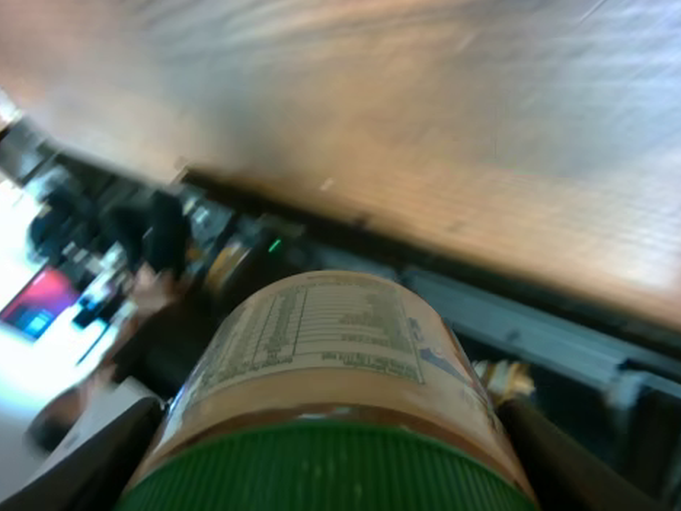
The nearer to the camera, of the surface at (x=125, y=345) and the surface at (x=58, y=127), is the surface at (x=125, y=345).
Between the surface at (x=92, y=300) and the surface at (x=543, y=156), the object deeper in the scene is the surface at (x=92, y=300).
Of the surface at (x=396, y=107) and the surface at (x=496, y=56), the more remote from the camera is the surface at (x=396, y=107).
From where the picture was taken, the surface at (x=434, y=179) is about 24cm away.
The segment joining the surface at (x=58, y=127) and the surface at (x=543, y=156) has a length of 63cm.
